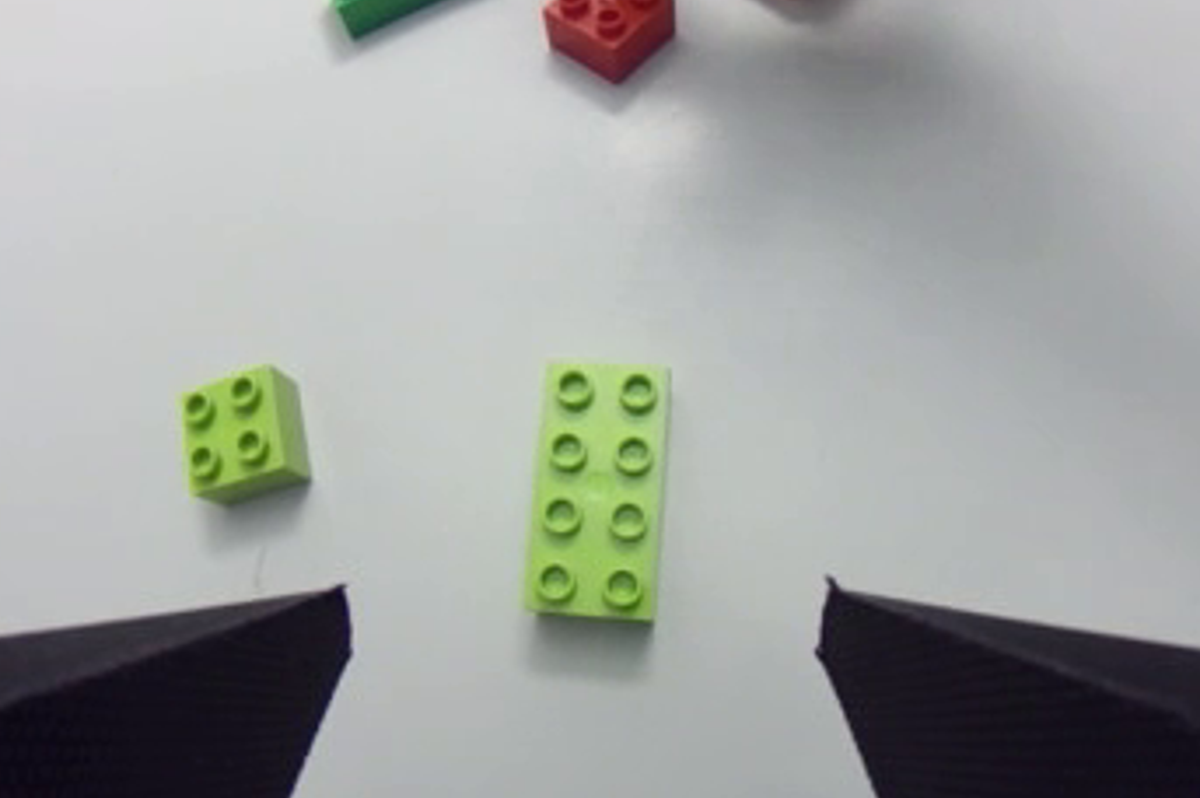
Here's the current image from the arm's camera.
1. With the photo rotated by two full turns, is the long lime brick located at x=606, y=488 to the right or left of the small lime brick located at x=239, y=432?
right
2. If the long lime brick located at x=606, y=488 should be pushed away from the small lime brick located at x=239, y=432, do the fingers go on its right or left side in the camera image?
left
